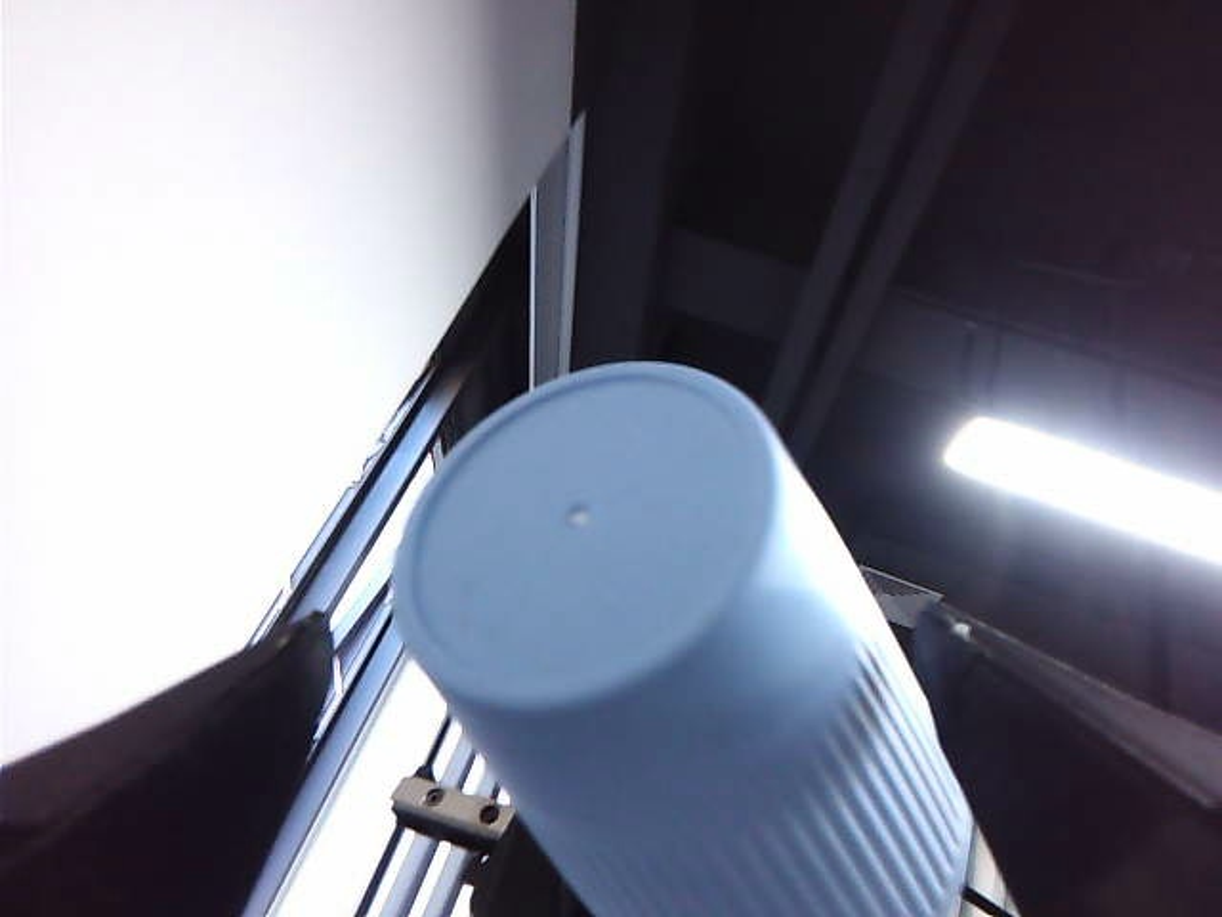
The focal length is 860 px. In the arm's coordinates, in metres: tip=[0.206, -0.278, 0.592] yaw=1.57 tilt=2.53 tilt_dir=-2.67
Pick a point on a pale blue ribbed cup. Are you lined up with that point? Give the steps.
Pale blue ribbed cup: at (631, 574)
Spot straight below the gripper: (557, 832)
Error right in the picture ~ 0.004 m
Error up in the picture ~ -0.032 m (measured in the arm's xy plane; from this camera angle, the point appears above the landing spot)
Picture right, in the arm's axes = (cos(yaw), sin(yaw)) = (cos(1.57), sin(1.57)) = (0.001, 1.000)
Picture up, in the arm's axes = (-sin(yaw), cos(yaw)) = (-1.000, 0.001)
Move = error right * picture right + error up * picture up = 0.004 * (0.001, 1.000) + (-0.032) * (-1.000, 0.001) = (0.032, 0.004) m
New position = tip + move = (0.206, -0.278) + (0.032, 0.004) = (0.238, -0.274) m
Length of the move = sqrt(0.032**2 + 0.004**2) = 0.032 m
Lined up (within 0.02 m)? 0.032 >= 0.02, so no
